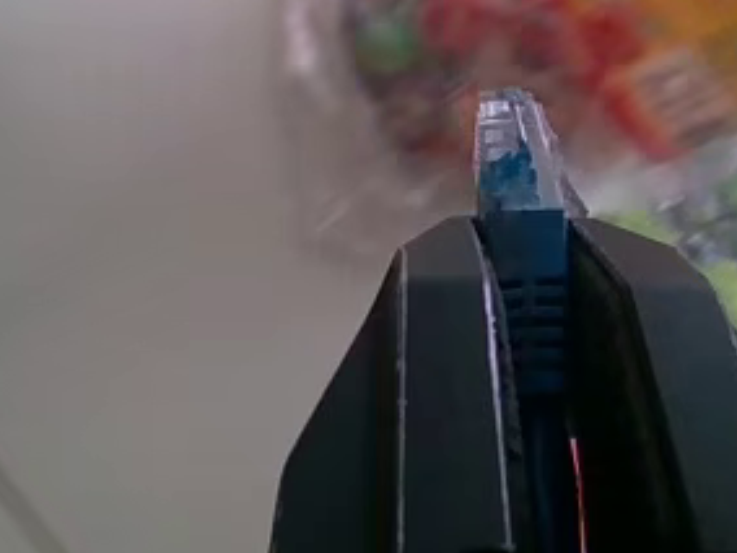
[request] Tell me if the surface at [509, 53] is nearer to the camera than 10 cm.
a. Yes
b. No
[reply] b
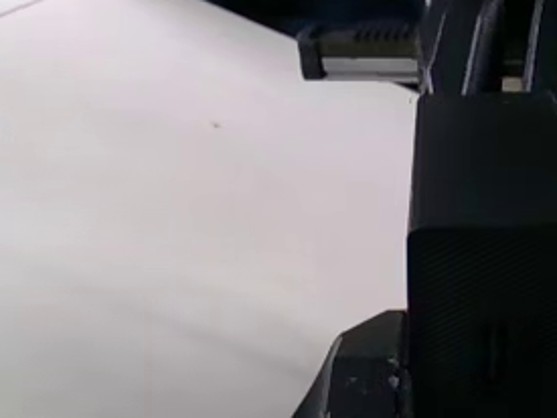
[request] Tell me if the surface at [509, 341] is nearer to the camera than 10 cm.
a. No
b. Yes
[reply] b
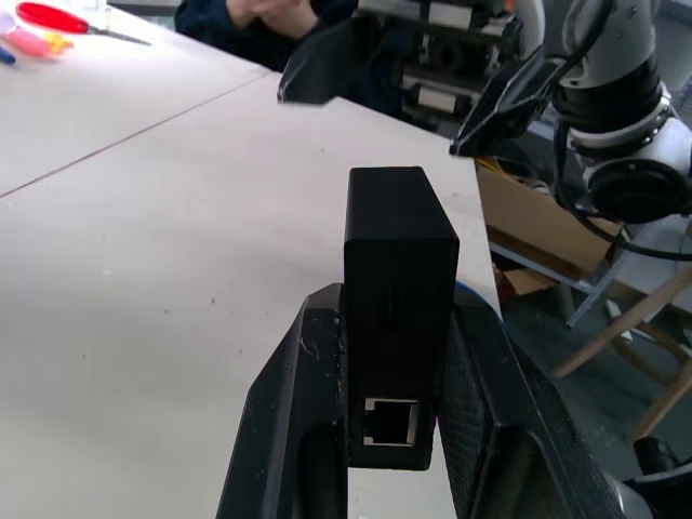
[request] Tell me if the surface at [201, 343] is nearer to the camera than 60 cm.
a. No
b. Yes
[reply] b
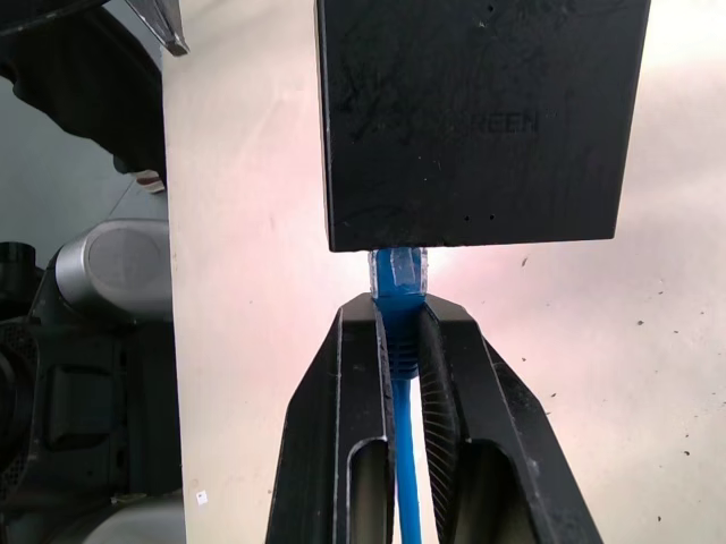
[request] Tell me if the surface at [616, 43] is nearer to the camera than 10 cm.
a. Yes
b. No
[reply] a
